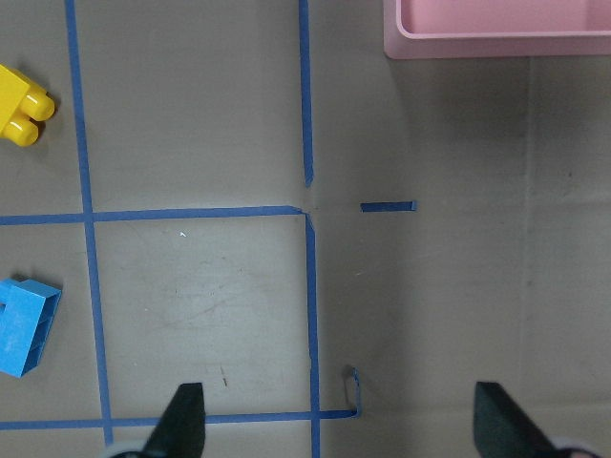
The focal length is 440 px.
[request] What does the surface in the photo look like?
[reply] Grey, with blue lines
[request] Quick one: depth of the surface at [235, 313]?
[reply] approximately 49.4 cm
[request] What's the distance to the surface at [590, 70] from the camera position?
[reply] approximately 46.7 cm
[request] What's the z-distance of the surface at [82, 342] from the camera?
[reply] approximately 49.7 cm
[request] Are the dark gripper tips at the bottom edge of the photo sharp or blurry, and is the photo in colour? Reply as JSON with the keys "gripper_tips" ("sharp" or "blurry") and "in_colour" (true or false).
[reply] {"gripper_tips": "blurry", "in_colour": true}
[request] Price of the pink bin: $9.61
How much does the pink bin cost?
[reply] The pink bin costs $9.61.
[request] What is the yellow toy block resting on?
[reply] The grey surface
